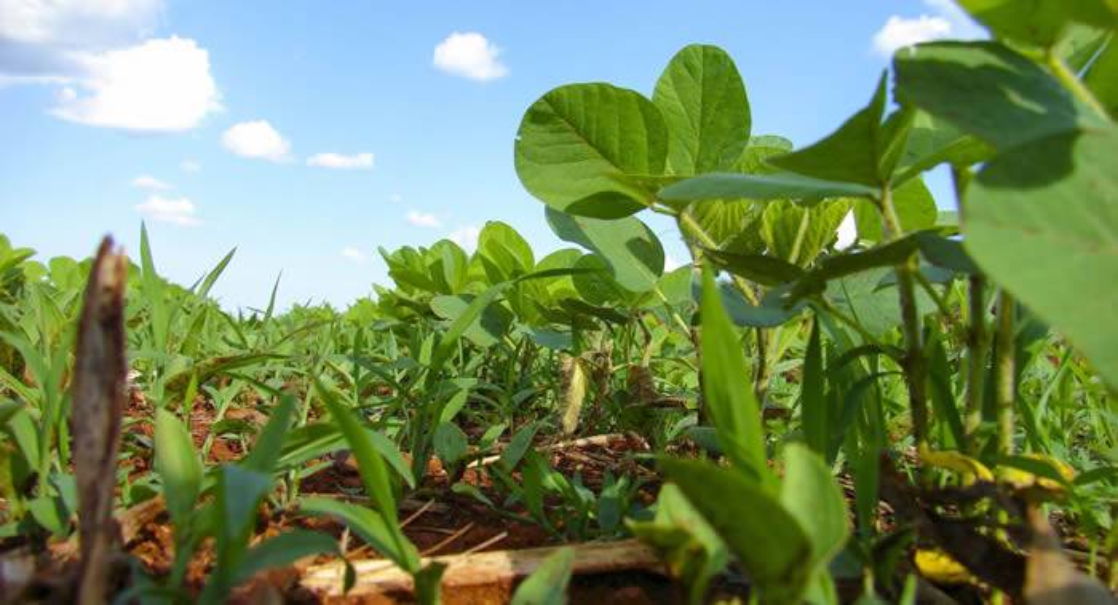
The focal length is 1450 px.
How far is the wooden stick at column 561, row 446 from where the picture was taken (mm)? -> ~695mm
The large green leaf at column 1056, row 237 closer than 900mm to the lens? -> yes
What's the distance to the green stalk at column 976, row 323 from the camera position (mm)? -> ~445mm
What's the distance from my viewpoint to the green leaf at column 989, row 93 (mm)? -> ~384mm
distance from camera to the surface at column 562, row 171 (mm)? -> ~561mm
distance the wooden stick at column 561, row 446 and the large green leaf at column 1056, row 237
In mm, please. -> ~365mm
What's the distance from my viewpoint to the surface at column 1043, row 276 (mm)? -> ~357mm
